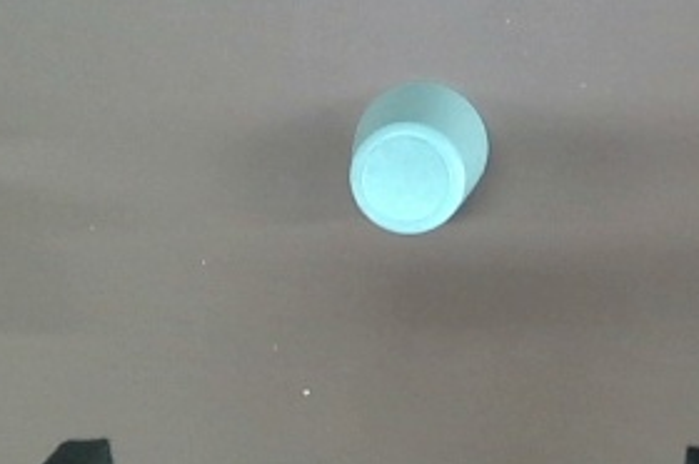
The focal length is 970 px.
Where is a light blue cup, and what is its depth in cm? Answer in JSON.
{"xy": [420, 163], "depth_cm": 46.9}
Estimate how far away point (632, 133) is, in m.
0.550
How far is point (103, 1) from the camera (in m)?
0.546
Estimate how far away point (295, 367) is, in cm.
58.0
